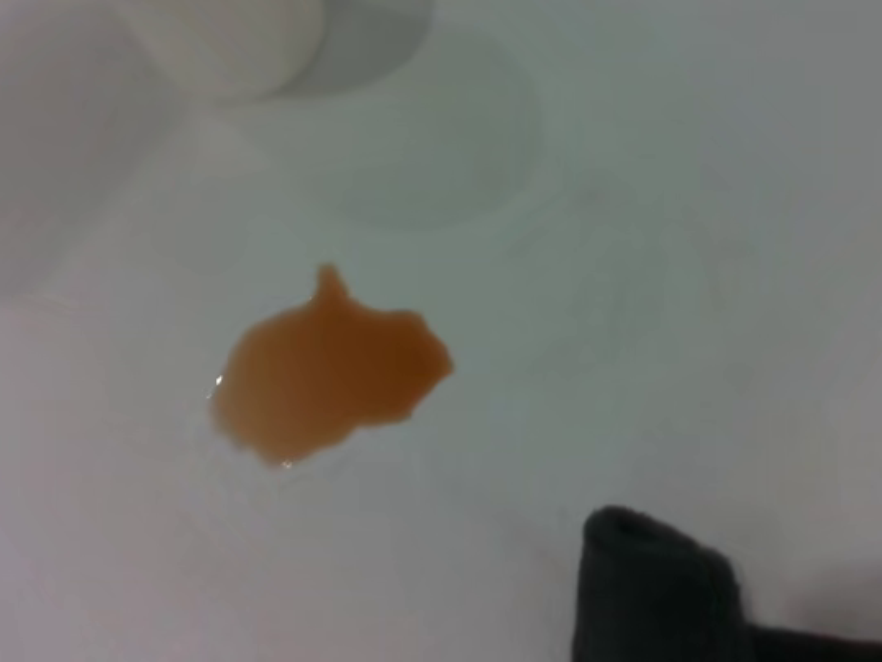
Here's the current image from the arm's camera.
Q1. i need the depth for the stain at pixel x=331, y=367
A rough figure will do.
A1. 27 centimetres

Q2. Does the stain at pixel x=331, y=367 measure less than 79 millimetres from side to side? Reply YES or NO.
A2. YES

